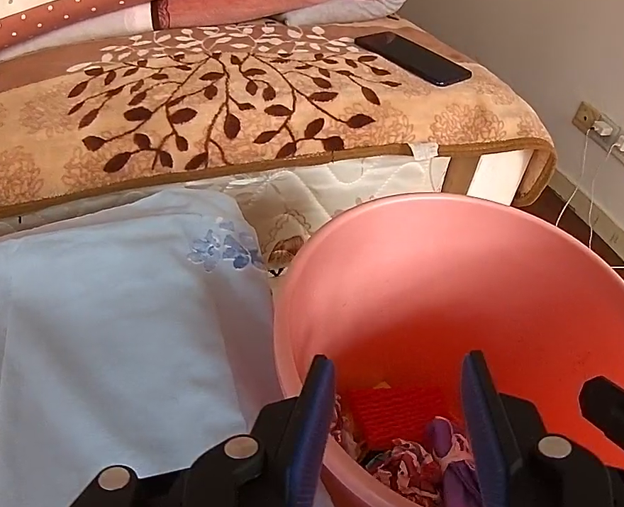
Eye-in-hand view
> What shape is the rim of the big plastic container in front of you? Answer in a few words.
Round
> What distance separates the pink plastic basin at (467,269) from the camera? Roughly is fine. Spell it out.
Three hundred millimetres.
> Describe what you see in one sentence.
A pink plastic tub holding some colorful fabric items stands beside a bed with a leaf-patterned blanket and a black phone on it, with folded pale cloth to the left and black gripper fingers in the foreground.
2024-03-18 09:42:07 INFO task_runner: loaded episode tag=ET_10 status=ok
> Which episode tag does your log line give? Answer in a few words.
ET_10
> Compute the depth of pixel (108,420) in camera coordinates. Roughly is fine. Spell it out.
One hundred eighty-six millimetres.
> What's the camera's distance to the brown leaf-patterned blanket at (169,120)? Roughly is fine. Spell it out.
Three hundred seventy-two millimetres.
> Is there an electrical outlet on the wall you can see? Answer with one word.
Yes
